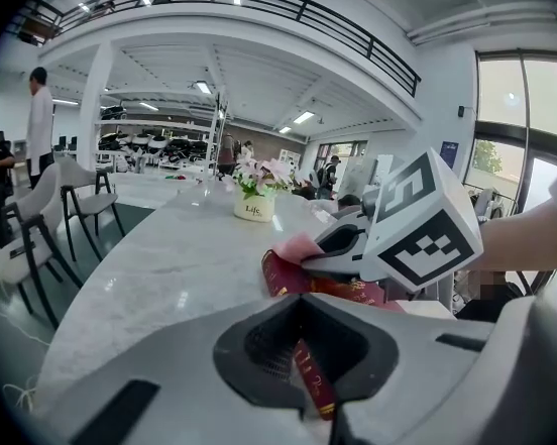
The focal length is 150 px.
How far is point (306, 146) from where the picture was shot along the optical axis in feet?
16.429

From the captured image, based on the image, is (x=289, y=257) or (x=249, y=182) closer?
(x=289, y=257)

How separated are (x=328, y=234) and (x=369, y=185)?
3.246 meters

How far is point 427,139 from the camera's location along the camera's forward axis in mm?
1787

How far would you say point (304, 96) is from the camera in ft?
8.877

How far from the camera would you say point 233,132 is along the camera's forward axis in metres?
4.777

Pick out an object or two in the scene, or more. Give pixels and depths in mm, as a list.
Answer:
- book (310, 286): 187 mm
- cloth (298, 247): 197 mm

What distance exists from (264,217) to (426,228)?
418 millimetres

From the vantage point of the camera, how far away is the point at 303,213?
65.6 cm

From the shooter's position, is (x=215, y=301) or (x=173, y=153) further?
(x=173, y=153)

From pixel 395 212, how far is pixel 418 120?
369.8cm

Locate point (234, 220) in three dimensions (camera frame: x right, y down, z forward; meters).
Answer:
(-0.126, -0.006, 0.433)

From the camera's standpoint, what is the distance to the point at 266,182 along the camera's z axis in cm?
40.2

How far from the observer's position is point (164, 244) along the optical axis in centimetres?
26.0

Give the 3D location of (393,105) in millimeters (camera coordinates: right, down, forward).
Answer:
(1853, -1972, 1717)

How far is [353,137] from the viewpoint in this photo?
12.172 ft

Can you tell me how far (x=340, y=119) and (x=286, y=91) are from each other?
1666mm

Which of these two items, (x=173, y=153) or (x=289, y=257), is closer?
(x=289, y=257)
